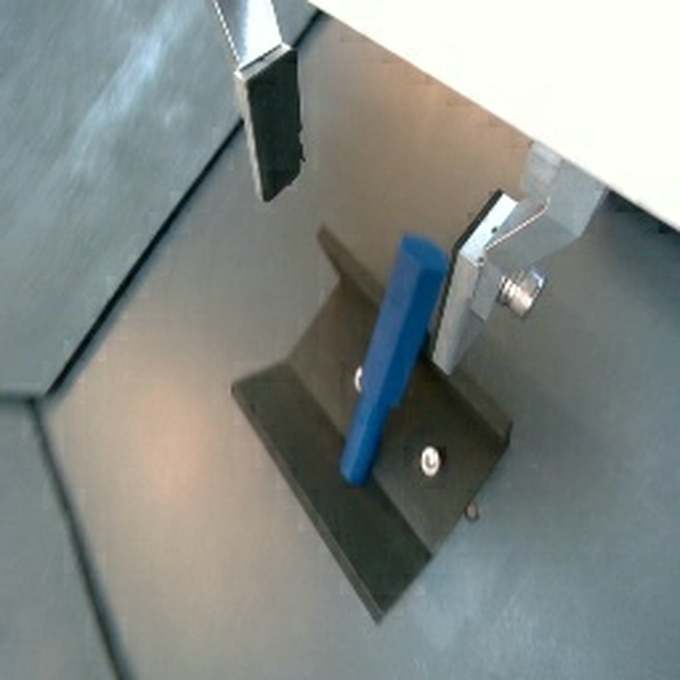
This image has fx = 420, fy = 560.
Of pixel (575,155) and pixel (633,535), the lower depth value goes to pixel (575,155).
Measured point to point, pixel (181,405) and pixel (596,471) are 25cm apart.
Measured from the camera, the farther of pixel (596,471) and pixel (181,405) is pixel (181,405).
A string stretched from pixel (134,81) to pixel (633,535) would measure 38cm.
Looking through the camera, pixel (474,277) is about 10cm away.
Looking at pixel (649,386) and pixel (134,81), what sits nearer the lens is pixel (649,386).
The actual distance between pixel (474,277) and pixel (575,155) is close to 4cm.
